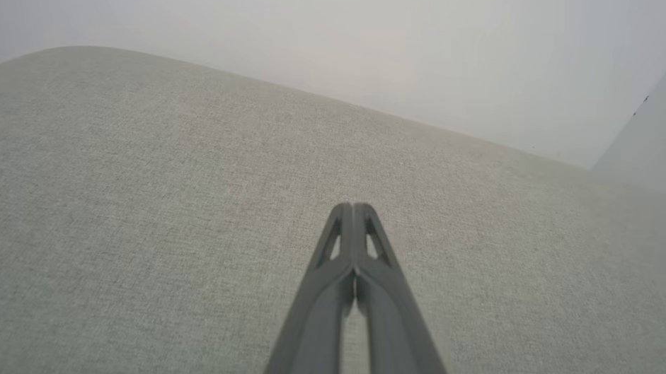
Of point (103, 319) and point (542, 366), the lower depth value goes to point (103, 319).
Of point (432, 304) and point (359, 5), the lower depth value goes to point (432, 304).
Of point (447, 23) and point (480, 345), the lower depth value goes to point (480, 345).
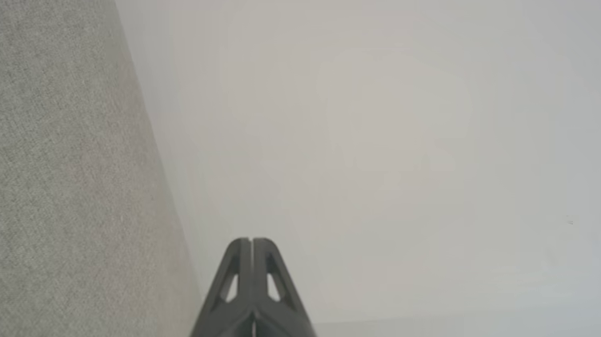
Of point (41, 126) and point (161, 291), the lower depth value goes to point (41, 126).
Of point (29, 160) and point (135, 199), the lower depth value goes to point (29, 160).
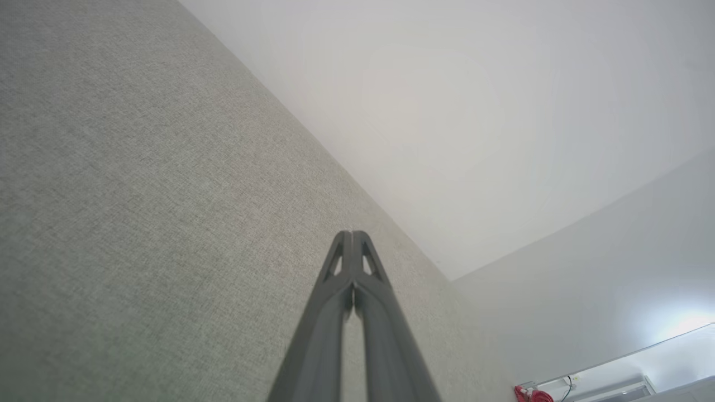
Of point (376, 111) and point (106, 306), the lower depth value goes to point (106, 306).
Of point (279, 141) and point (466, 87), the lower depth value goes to point (279, 141).
